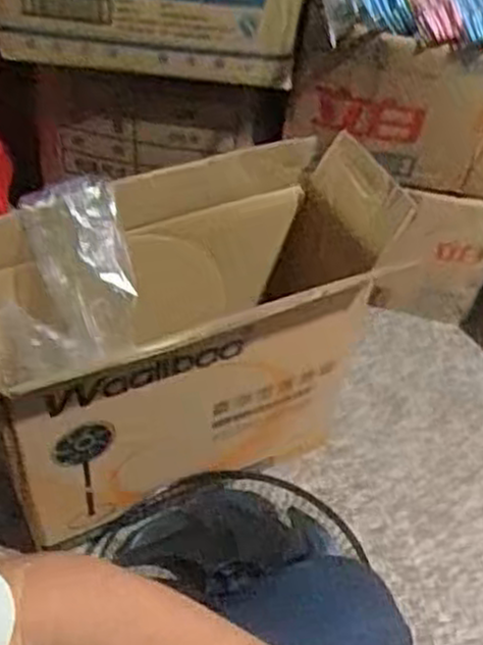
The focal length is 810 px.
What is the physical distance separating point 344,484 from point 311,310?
317mm

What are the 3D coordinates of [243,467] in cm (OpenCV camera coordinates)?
(0.2, 18.5, 101.9)

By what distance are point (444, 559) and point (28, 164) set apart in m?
0.821

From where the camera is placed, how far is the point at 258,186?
2.995ft

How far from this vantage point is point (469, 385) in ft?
3.999

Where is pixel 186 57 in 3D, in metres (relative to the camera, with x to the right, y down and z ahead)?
(-0.065, -0.311, 0.986)

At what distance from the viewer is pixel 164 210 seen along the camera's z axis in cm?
87.7

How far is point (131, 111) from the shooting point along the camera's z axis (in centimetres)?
108.5

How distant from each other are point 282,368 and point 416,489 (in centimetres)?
30.5

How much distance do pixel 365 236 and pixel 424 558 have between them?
1.399ft

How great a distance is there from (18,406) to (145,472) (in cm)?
23.1

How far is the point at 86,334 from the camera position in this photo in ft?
2.738

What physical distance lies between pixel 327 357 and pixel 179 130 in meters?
0.385

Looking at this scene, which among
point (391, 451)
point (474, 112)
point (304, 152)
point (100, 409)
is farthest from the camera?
point (391, 451)

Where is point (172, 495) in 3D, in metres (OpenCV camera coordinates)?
(-0.087, 0.218, 1.006)

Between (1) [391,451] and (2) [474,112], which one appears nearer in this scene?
(2) [474,112]

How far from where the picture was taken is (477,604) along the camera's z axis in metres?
0.987

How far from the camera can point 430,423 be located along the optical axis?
1.161 meters

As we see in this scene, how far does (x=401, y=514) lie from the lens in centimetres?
106.0

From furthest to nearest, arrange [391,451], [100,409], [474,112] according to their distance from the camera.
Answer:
[391,451]
[474,112]
[100,409]

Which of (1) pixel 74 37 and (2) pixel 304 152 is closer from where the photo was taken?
(2) pixel 304 152

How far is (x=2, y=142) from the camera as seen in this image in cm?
120.8

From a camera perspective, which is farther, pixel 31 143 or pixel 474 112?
pixel 31 143
